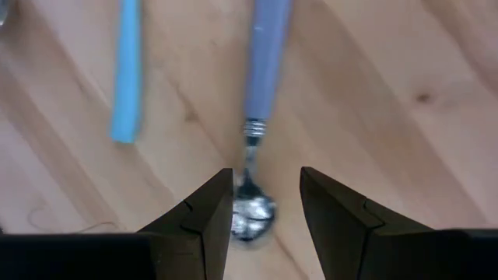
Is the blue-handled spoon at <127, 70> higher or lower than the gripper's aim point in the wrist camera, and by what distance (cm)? up by 4 centimeters
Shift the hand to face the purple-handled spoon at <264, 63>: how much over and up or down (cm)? left by 0 centimeters, up by 5 centimeters
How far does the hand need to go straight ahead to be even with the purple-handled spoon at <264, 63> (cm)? ~3 centimeters
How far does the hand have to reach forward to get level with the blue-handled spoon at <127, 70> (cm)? ~5 centimeters
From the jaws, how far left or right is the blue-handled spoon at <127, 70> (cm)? left by 8 centimeters
